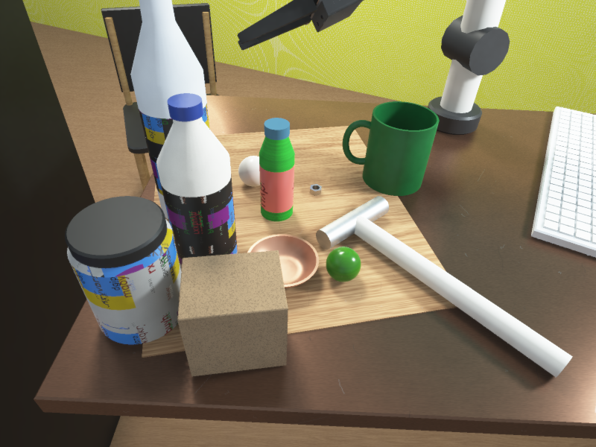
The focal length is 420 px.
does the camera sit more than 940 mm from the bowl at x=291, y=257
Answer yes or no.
no

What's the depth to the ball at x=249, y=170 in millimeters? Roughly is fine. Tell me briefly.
583 mm, roughly.

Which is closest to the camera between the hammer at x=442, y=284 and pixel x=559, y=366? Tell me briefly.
Looks like pixel x=559, y=366.

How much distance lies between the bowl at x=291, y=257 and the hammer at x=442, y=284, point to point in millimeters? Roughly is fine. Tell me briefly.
approx 174 mm

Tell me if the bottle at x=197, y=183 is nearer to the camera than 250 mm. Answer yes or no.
no

